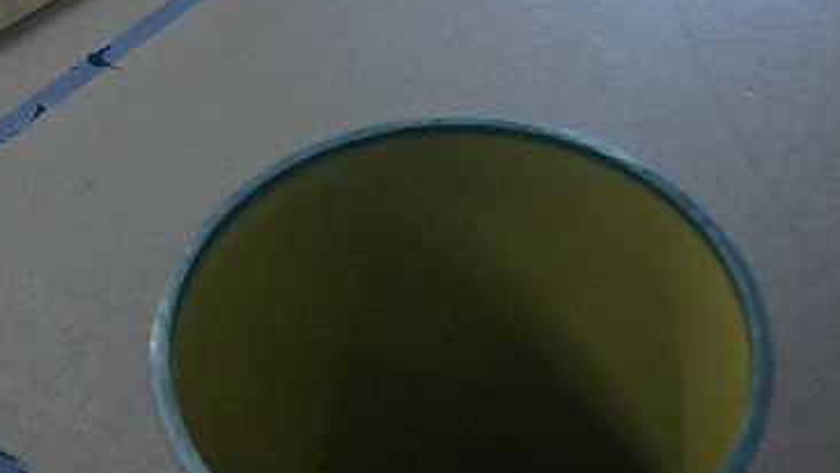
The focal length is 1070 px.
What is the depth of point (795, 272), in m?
0.276
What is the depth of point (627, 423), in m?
0.190
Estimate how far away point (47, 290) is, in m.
0.281
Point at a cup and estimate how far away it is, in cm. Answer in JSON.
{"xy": [372, 313], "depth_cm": 19.3}
